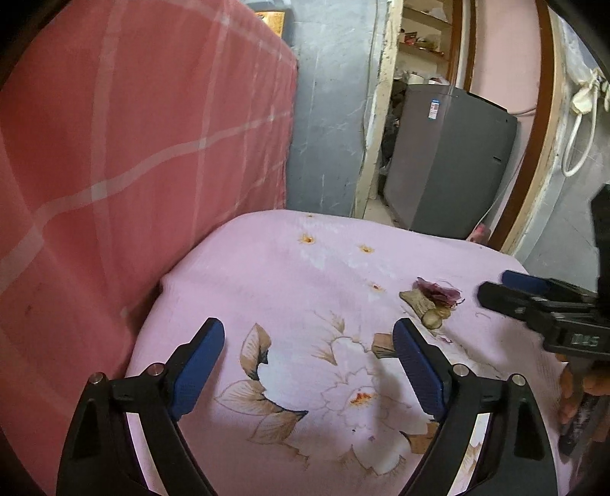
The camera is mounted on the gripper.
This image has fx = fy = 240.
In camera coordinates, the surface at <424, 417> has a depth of 101 millimeters.
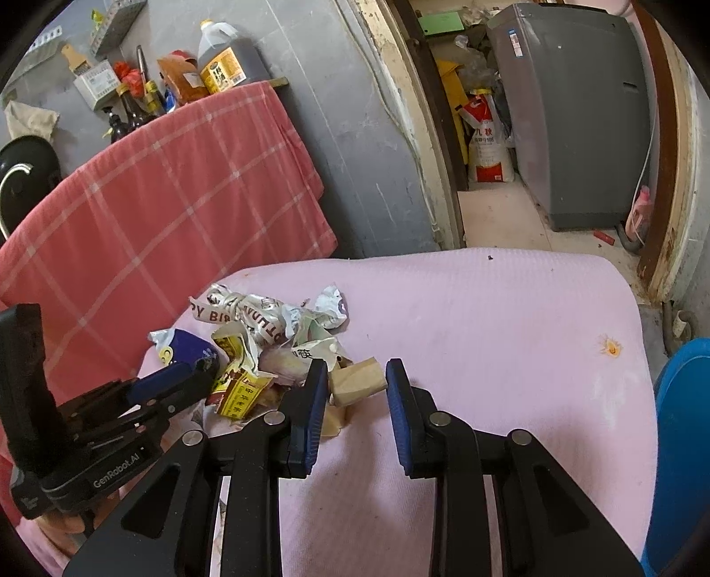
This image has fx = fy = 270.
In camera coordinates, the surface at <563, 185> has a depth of 683 millimeters.
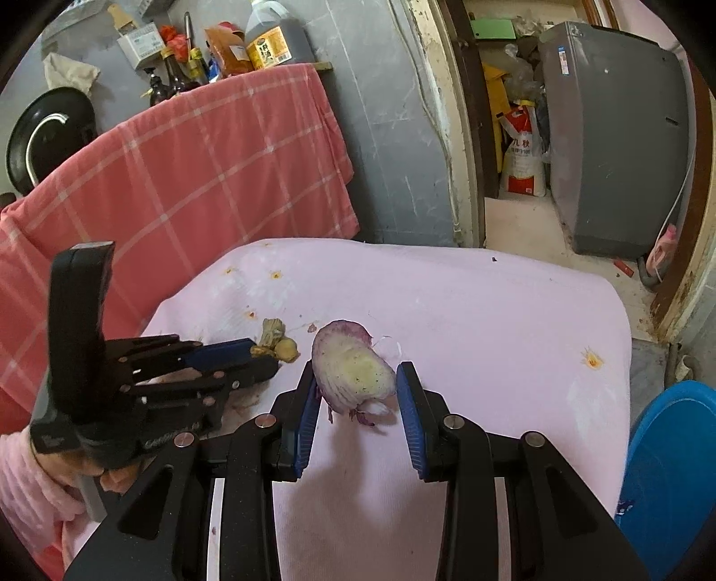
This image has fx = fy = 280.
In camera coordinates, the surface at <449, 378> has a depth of 137 millimeters.
